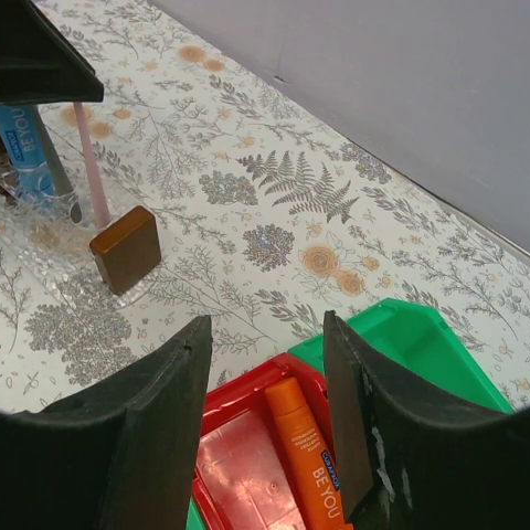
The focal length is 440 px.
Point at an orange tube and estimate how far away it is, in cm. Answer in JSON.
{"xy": [304, 442], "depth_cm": 33.3}
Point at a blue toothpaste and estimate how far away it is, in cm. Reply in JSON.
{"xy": [13, 122], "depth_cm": 36.7}
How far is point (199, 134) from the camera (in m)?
0.555
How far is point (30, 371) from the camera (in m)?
0.380
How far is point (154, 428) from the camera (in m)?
0.077
